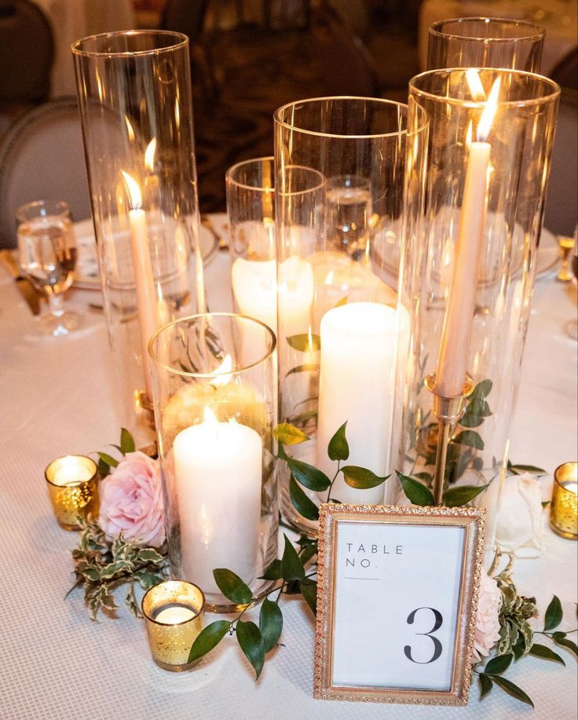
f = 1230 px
What distance is the point at (128, 164) from the camera at?
=> 4.6 feet
how far away is the white dinner plate at (91, 261) from the white card in frame at (397, 602)
=> 3.2 feet
how far between the point at (115, 71) and the point at (354, 281)
=> 1.2 feet
Of the white card in frame at (397, 602) and the white dinner plate at (91, 261), which one is farther from the camera?
=> The white dinner plate
How much distance lies between the point at (128, 164) and the point at (131, 476), point to point?
=> 1.2 feet
Give me the range from the camera to the point at (115, 71).
=> 4.4 feet
